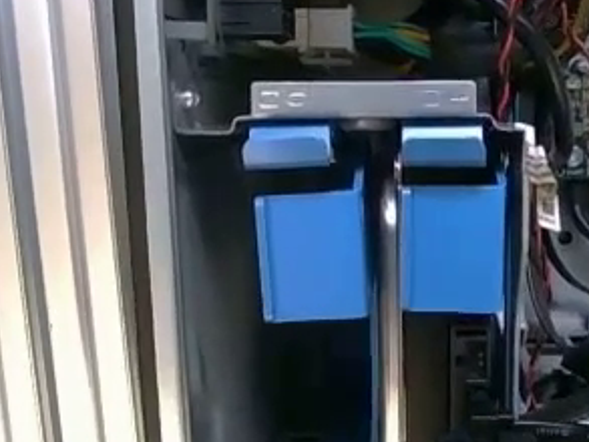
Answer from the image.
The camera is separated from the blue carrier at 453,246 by 0.158 m.
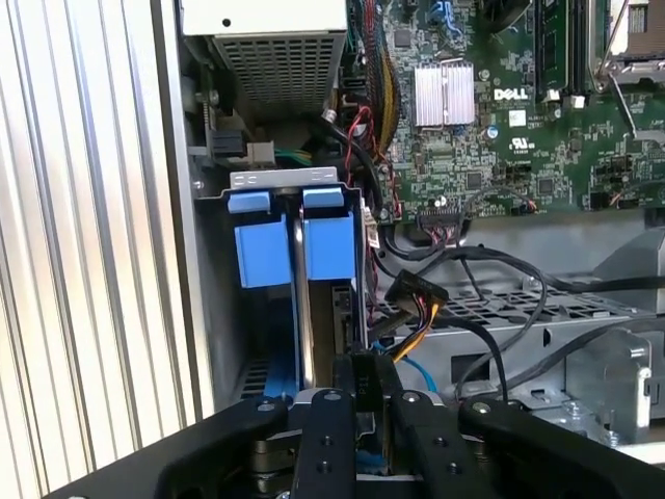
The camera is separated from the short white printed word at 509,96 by 0.310 m.
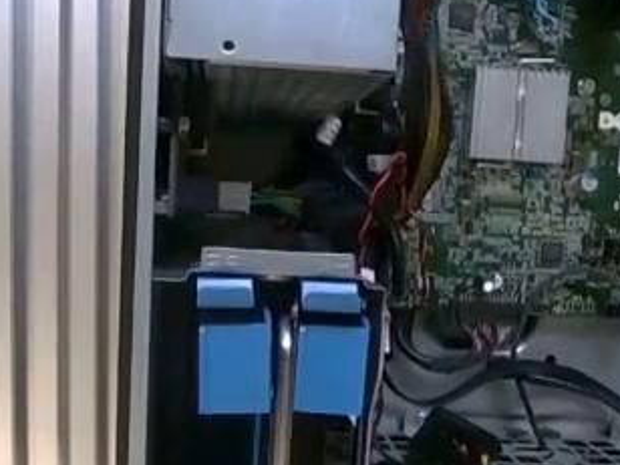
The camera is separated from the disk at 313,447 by 0.238 m.
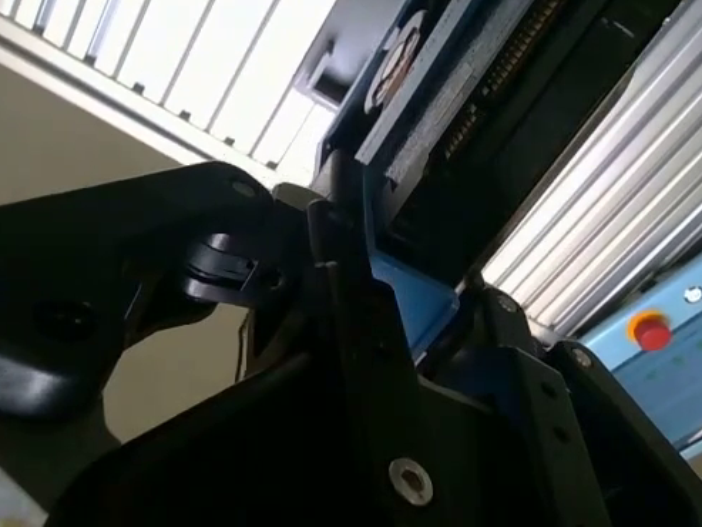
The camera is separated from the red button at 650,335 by 0.488 m.
